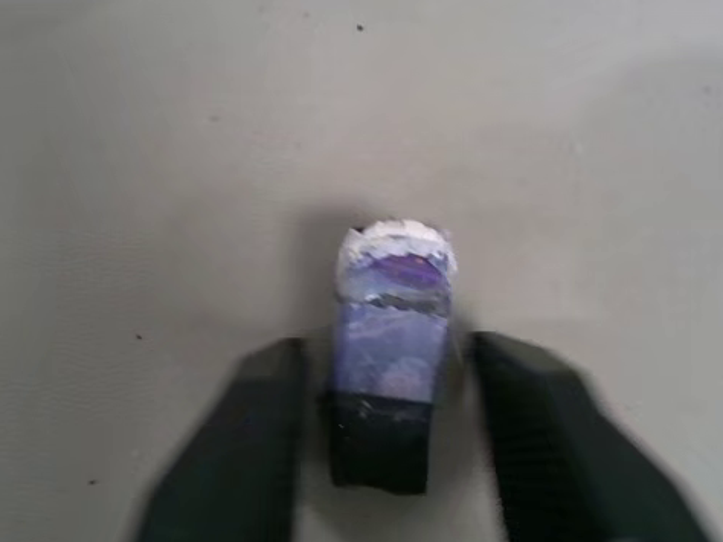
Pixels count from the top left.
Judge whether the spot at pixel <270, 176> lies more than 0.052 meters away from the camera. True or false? True.
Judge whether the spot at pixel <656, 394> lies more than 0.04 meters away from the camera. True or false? True.
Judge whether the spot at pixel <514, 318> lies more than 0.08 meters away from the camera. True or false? True.
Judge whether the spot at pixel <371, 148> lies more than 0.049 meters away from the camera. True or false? True.
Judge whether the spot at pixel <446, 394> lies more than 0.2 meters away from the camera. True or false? False.
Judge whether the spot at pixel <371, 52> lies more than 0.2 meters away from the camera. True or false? False.
